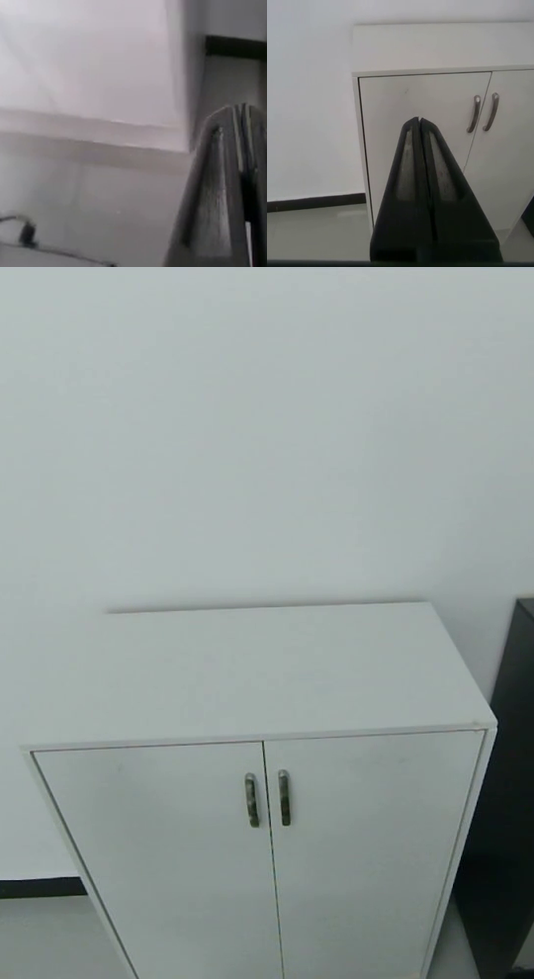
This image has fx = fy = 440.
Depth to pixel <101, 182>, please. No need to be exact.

1106 mm

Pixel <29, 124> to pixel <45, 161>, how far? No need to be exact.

104 mm

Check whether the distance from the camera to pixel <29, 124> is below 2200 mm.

yes

